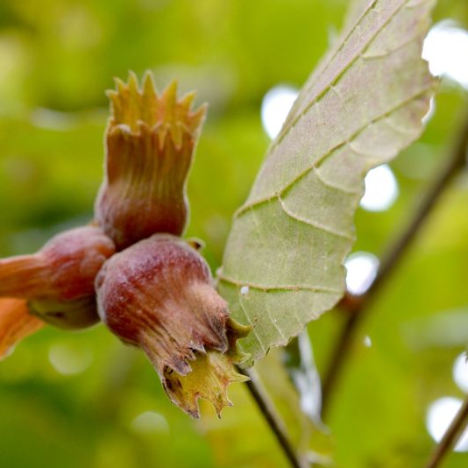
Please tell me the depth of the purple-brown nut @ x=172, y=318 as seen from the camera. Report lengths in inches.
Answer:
9.8 in
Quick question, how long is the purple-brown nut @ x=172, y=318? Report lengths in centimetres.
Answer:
3.4 cm
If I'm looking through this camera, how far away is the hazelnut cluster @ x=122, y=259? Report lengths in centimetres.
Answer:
26.3 cm
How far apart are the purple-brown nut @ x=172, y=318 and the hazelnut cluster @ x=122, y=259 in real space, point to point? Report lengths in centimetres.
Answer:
2.0 cm
